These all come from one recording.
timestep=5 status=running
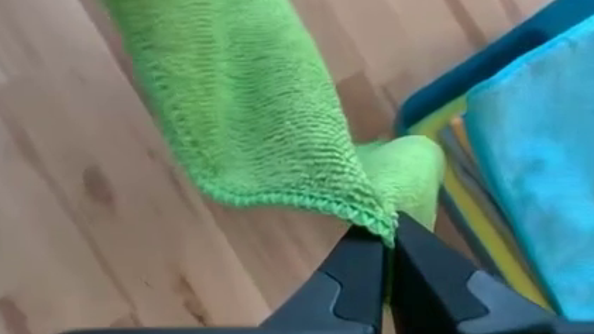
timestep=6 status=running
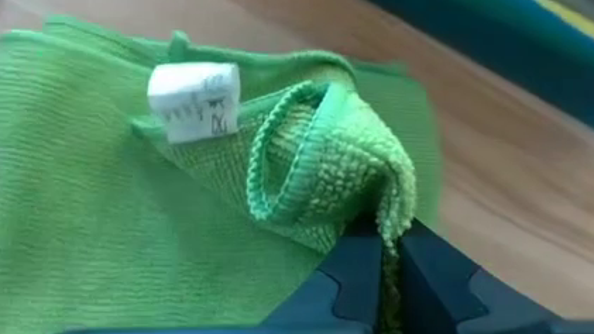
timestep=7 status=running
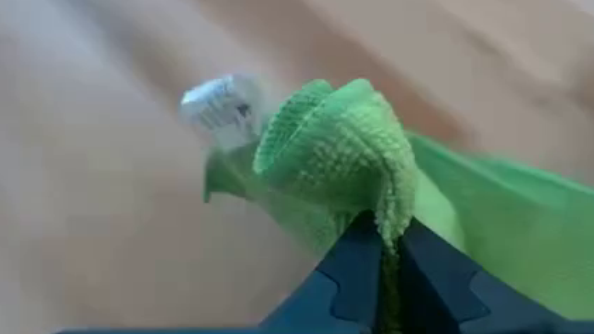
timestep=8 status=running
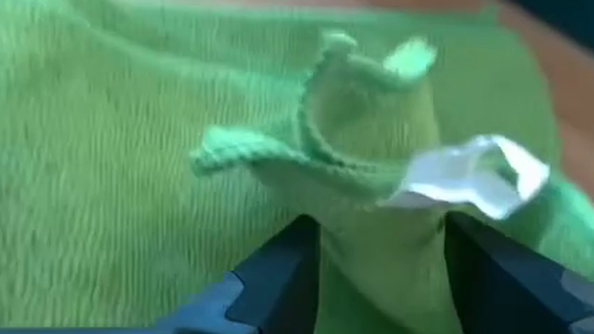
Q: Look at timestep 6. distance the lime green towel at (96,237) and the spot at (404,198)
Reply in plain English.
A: ~0.13 meters
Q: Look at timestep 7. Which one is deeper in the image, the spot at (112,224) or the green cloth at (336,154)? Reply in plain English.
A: It's the spot at (112,224).
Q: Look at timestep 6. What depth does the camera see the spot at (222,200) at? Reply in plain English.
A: Looks like 0.18 meters.
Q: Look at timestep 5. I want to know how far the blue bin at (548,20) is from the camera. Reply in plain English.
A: Roughly 0.32 meters.
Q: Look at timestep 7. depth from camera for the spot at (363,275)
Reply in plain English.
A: The spot at (363,275) sits about 0.07 meters away.
